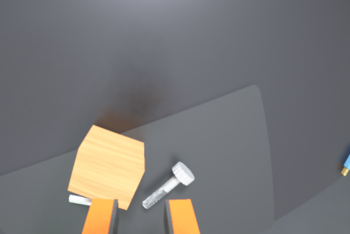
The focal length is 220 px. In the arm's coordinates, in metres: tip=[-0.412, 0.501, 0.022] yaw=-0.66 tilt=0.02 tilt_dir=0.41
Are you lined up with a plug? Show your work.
Plug: pixel (349, 163)
Spot straight below the gripper: (141, 170)
Gap right in the image: about 0.318 m
Gap up in the image: about -0.042 m (as if seen from straight overhead; perspective puts the point's pixel above the landing spot)
Image right, in the arm's axes = (cos(yaw), sin(yaw)) = (cos(-0.66), sin(-0.66)) = (0.790, -0.613)
Image up, in the arm's axes = (-sin(yaw), cos(yaw)) = (0.613, 0.790)
Move = gap right * image right + gap up * image up = 0.318 * (0.790, -0.613) + (-0.042) * (0.613, 0.790) = (0.225, -0.228) m
New position = tip + move = (-0.412, 0.501) + (0.225, -0.228) = (-0.187, 0.273) m
Distance to move = sqrt(0.225^2 + (-0.228)^2) = 0.320 m
Lined up (within 0.02 m)? 0.320 >= 0.02, so no
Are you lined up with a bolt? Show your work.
Bolt: pixel (179, 176)
Spot straight below the gripper: (141, 170)
Gap right in the image: about 0.037 m
Gap up in the image: about -0.025 m
Image right, in the arm's axes = (cos(yaw), sin(yaw)) = (cos(-0.66), sin(-0.66)) = (0.790, -0.613)
Image up, in the arm's axes = (-sin(yaw), cos(yaw)) = (0.613, 0.790)
Move = gap right * image right + gap up * image up = 0.037 * (0.790, -0.613) + (-0.025) * (0.613, 0.790) = (0.014, -0.042) m
New position = tip + move = (-0.412, 0.501) + (0.014, -0.042) = (-0.398, 0.459) m
Distance to move = sqrt(0.014^2 + (-0.042)^2) = 0.044 m
Lined up (within 0.02 m)? 0.044 >= 0.02, so no
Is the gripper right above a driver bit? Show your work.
Driver bit: pixel (80, 199)
Spot straight below the gripper: (141, 170)
Gap right in the image: about -0.067 m
Gap up in the image: about -0.070 m
Image right, in the arm's axes = (cos(yaw), sin(yaw)) = (cos(-0.66), sin(-0.66)) = (0.790, -0.613)
Image up, in the arm's axes = (-sin(yaw), cos(yaw)) = (0.613, 0.790)
Move = gap right * image right + gap up * image up = -0.067 * (0.790, -0.613) + (-0.070) * (0.613, 0.790) = (-0.096, -0.014) m
New position = tip + move = (-0.412, 0.501) + (-0.096, -0.014) = (-0.508, 0.487) m
Distance to move = sqrt((-0.096)^2 + (-0.014)^2) = 0.097 m
Lined up (within 0.02 m)? 0.097 >= 0.02, so no
